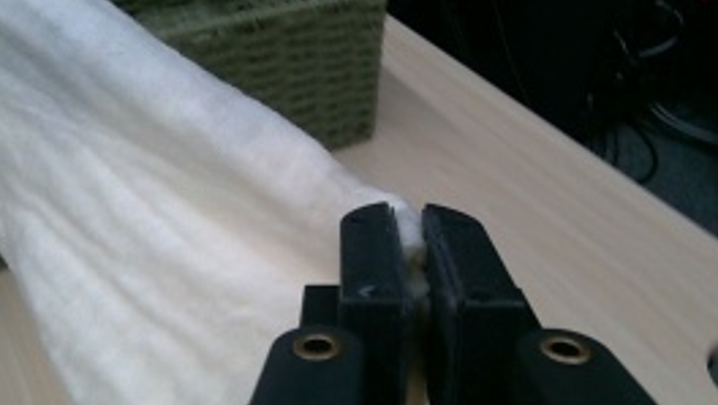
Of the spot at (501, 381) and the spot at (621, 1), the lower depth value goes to the spot at (501, 381).
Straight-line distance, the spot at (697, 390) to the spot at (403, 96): thirty-one centimetres.
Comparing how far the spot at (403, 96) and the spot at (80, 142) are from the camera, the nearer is the spot at (80, 142).
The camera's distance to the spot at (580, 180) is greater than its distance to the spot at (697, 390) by twelve centimetres.
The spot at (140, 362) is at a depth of twelve centimetres.
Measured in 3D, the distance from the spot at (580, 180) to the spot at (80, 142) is thirty-eight centimetres.
